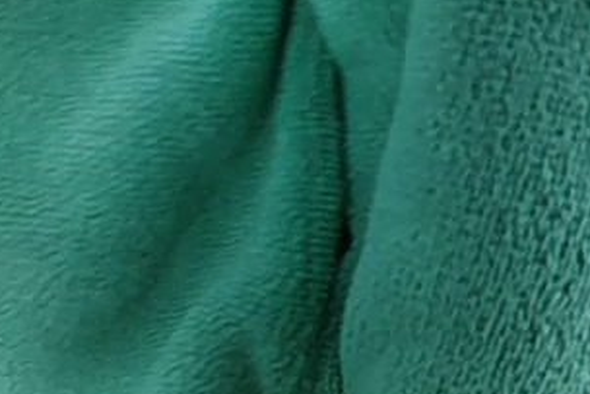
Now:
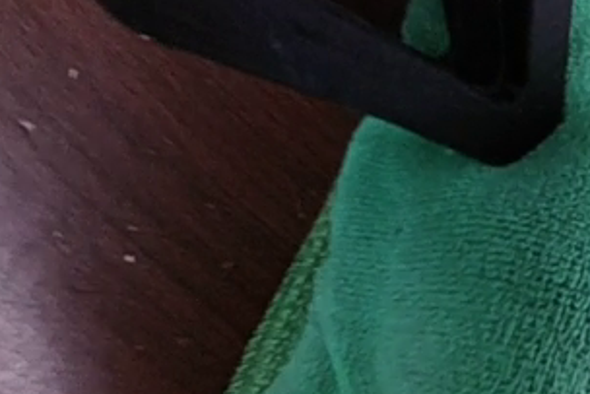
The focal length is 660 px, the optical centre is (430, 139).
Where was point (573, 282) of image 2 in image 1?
moved
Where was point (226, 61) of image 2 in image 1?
moved
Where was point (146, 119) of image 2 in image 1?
out of view
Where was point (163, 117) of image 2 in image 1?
out of view
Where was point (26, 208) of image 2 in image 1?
out of view
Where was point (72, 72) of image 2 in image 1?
out of view
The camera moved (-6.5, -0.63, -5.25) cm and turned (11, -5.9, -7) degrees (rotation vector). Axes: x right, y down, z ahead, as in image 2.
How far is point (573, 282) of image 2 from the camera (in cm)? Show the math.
Same point in image 1: it moved, so can't triangulate
Depth ≈ 9.5 cm
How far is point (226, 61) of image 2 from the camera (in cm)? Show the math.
Same point in image 1: it moved, so can't triangulate
Depth ≈ 6.3 cm
